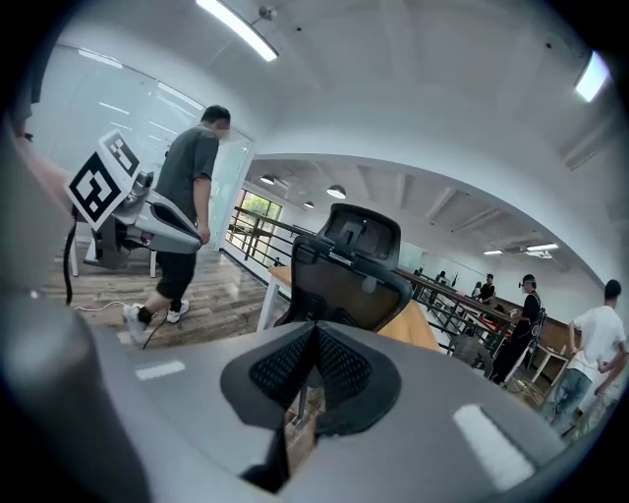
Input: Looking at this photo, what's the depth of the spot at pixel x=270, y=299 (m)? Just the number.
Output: 0.829
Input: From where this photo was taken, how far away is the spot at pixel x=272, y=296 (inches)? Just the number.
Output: 32.5
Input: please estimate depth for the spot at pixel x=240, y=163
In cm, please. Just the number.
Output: 237.1
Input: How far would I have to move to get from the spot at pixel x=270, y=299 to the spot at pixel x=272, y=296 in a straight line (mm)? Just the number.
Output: 24
